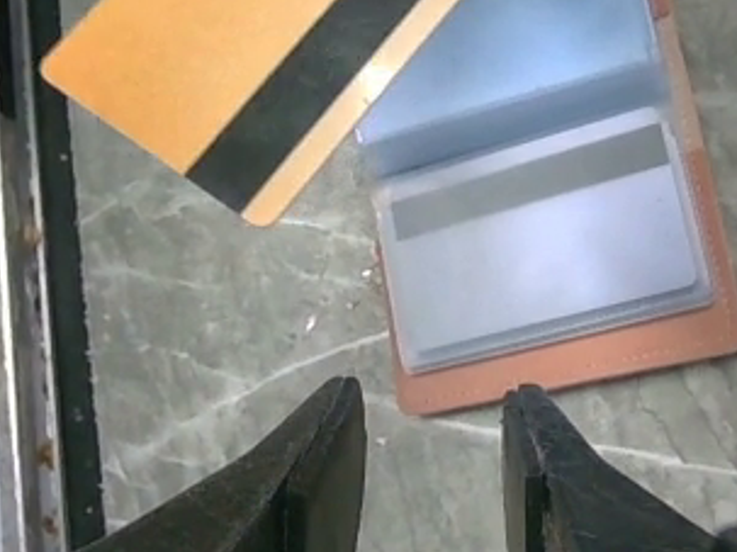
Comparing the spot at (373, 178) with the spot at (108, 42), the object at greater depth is the spot at (373, 178).
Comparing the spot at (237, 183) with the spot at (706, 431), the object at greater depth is the spot at (706, 431).
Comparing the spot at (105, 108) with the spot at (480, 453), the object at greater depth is the spot at (480, 453).
